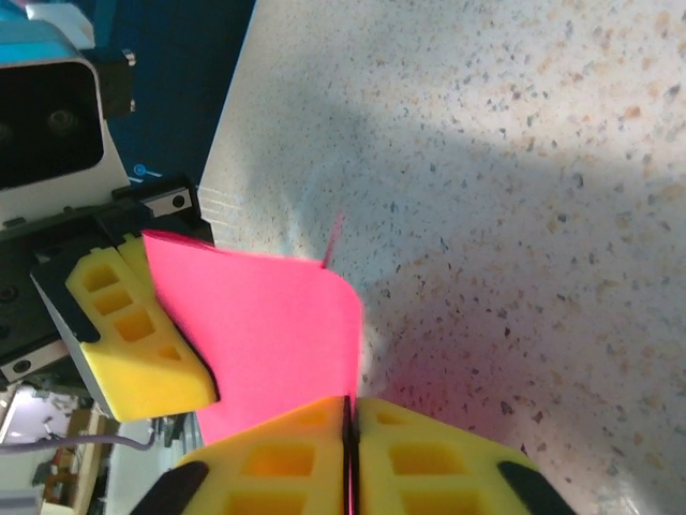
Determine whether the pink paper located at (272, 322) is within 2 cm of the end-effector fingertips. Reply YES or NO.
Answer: NO
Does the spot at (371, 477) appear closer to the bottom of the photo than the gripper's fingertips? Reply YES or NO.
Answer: YES
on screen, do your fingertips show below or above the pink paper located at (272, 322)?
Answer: below
